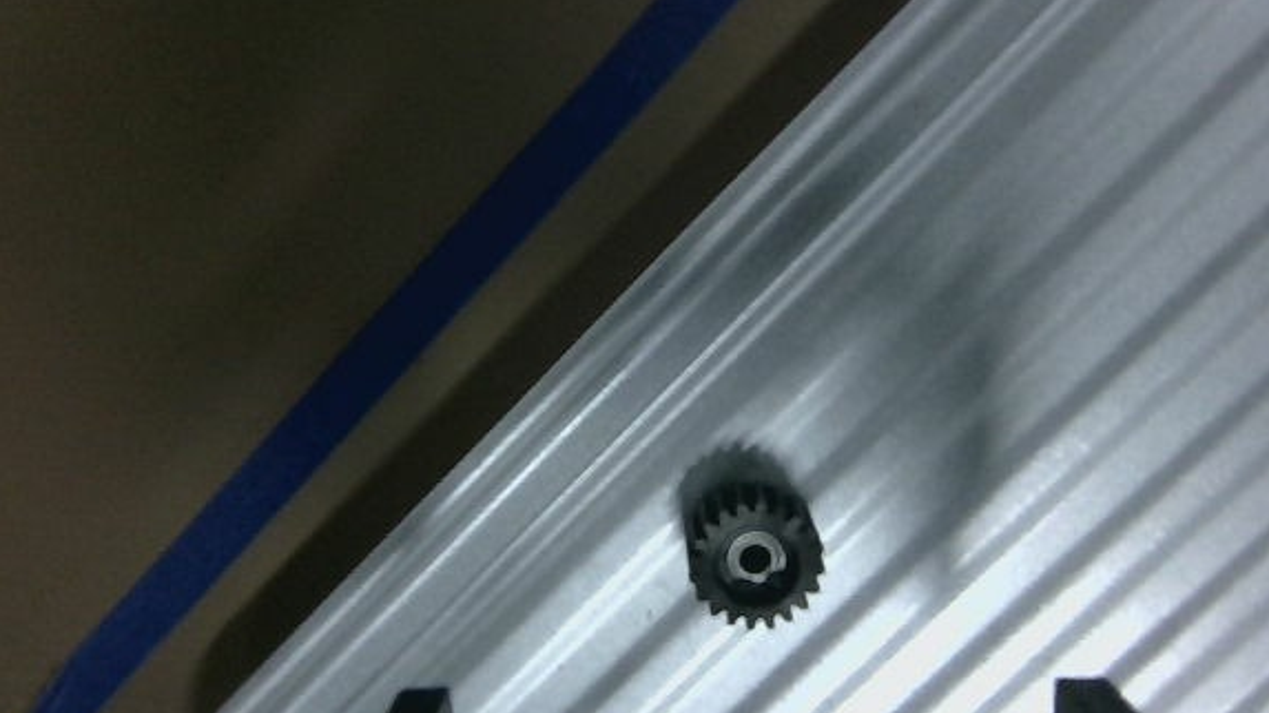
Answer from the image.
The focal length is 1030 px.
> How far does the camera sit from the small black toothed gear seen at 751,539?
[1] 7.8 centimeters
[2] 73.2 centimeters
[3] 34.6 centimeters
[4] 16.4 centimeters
[4] 16.4 centimeters
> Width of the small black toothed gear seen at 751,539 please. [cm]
2.1 centimeters.
